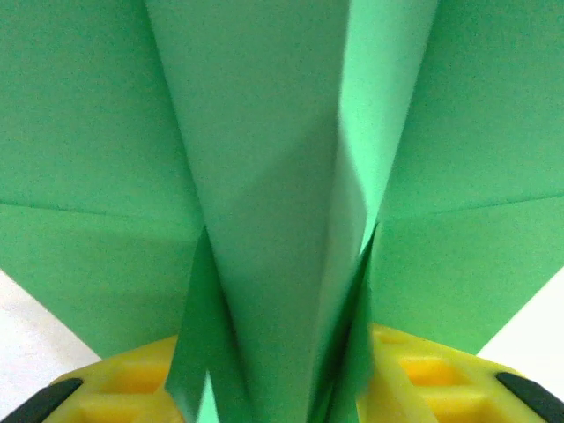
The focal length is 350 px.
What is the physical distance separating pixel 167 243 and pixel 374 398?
56mm

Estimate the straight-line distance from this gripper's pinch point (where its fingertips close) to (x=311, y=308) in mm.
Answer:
32

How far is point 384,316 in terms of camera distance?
8.9 cm

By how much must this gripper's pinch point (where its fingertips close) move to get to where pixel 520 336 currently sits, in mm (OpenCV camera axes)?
(67, 1, 6)

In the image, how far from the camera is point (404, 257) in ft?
0.287

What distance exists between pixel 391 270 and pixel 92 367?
0.070 m

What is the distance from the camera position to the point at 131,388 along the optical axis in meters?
0.069

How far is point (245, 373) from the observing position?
8.9 cm

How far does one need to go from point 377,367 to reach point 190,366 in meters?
0.037

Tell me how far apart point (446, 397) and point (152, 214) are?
0.069 m

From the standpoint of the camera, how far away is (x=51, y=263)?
0.080 meters

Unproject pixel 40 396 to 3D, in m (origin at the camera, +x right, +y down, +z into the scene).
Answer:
(-0.042, 0.032, 0.059)

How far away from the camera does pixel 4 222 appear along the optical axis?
78 mm

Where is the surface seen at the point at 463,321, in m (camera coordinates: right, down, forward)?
(0.046, 0.028, 0.088)

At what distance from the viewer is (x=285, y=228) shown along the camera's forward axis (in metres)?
0.060

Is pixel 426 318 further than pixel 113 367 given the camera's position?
Yes

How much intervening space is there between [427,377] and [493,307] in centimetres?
2.9

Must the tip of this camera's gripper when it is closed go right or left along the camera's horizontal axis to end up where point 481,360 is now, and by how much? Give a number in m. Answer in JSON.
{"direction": "right", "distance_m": 0.038}

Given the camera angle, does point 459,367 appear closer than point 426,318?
Yes

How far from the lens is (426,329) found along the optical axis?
0.292 ft

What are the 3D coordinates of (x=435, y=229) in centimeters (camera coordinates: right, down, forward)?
(3.9, 0.5, 8.7)

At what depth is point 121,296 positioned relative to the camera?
0.083m

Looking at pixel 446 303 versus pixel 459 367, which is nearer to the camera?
pixel 459 367
